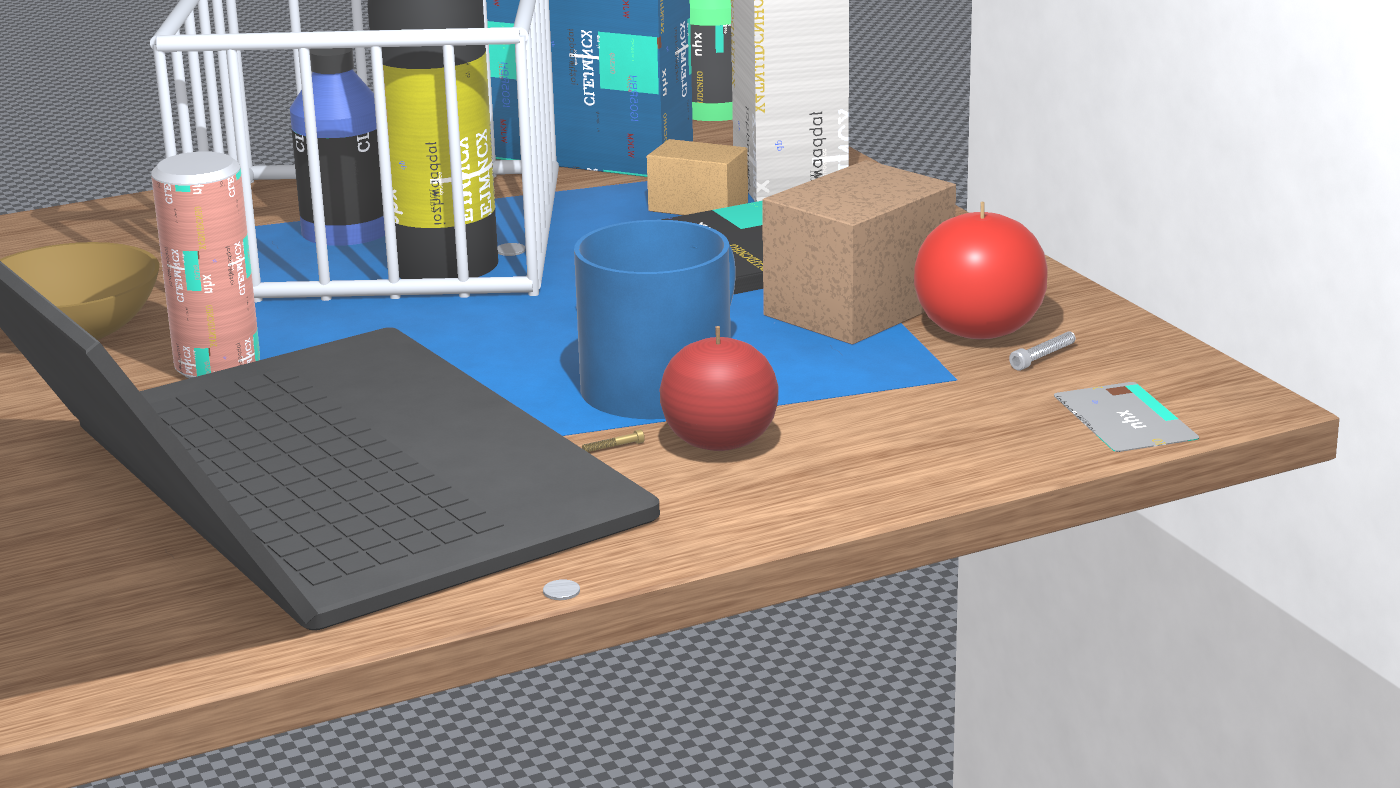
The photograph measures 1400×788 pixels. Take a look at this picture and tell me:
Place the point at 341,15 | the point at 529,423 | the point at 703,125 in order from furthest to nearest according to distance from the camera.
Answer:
the point at 341,15 > the point at 703,125 > the point at 529,423

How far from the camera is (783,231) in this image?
1535mm

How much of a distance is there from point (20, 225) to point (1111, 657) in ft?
3.25

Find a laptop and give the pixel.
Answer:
(337,463)

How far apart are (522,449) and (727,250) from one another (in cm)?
17.4

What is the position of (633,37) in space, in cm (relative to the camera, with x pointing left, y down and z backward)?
(4.9, -26.4, -178.9)

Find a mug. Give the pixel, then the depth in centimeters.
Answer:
[646, 307], 139.8 centimeters

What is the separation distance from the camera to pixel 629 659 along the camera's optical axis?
2870mm

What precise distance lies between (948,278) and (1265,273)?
0.42 m

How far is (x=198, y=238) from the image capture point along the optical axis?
1450 mm

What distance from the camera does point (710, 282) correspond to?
1.41 meters

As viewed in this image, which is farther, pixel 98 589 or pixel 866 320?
pixel 866 320

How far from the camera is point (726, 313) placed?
143.4cm

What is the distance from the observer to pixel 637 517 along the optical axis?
4.250 ft

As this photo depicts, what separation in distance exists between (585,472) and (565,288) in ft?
1.02

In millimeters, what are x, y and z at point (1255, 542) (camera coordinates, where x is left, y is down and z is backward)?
(-434, 116, -1891)

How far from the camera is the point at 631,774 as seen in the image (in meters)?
2.64

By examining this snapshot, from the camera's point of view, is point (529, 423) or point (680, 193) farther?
point (680, 193)

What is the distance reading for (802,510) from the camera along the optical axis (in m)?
1.31
